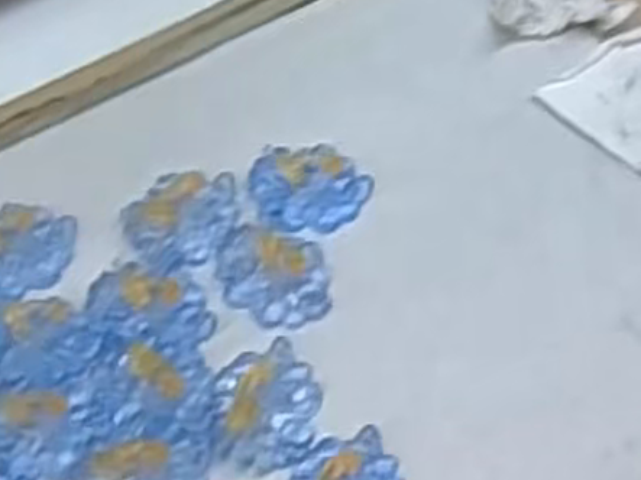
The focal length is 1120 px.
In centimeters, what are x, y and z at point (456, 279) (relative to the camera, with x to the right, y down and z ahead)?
(4.2, 1.2, 35.2)

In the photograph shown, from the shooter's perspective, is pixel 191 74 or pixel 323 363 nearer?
pixel 323 363

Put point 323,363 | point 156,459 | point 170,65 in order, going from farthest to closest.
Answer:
point 170,65 > point 323,363 > point 156,459

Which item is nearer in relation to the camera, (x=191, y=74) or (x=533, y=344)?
(x=533, y=344)

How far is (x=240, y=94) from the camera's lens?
0.380 meters

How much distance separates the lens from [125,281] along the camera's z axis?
33.9 cm

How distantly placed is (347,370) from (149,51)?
0.409 feet

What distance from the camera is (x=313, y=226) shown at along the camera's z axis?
0.359 metres

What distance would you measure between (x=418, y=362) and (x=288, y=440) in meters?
0.046

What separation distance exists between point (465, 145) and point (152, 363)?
131mm

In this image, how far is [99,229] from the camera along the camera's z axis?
350mm

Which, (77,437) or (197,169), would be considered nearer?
(77,437)

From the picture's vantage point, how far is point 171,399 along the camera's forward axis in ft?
1.037

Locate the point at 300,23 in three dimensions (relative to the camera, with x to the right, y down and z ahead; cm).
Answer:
(-0.7, -7.7, 39.8)

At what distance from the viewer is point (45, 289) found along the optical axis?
0.340m

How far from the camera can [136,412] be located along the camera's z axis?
0.317m

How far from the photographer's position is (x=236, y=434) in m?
0.316

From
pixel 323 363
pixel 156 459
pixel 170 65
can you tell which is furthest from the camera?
pixel 170 65

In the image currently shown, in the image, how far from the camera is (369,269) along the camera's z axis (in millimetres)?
351

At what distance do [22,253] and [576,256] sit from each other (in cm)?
17.3

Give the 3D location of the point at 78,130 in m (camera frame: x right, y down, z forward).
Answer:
(-0.080, -0.036, 0.366)

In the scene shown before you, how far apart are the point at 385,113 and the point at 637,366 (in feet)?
0.380

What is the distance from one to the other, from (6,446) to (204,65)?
0.476 feet
